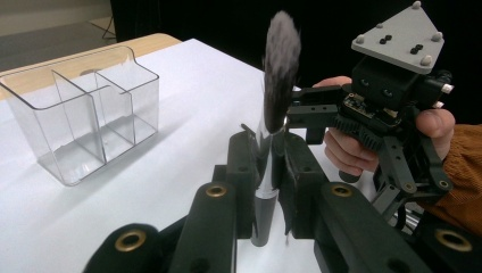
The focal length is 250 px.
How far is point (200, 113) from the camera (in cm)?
38.9
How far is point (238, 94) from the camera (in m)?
0.452
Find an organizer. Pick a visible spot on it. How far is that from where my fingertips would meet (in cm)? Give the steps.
Where the fingertips would meet: pixel (262, 153), depth ≈ 11.4 cm
Organizer: pixel (82, 99), depth ≈ 21.2 cm
Ahead = object depth - fingertip depth = 21.2 - 11.4 = 9.8 cm
Right of the fingertips ≈ -14.7 cm
Down from the fingertips ≈ -4.0 cm
Total distance = √(ahead² + right² + down²) = √(9.8² + (-14.7)² + (-4.0)²) = 18.1 cm
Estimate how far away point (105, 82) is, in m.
0.282
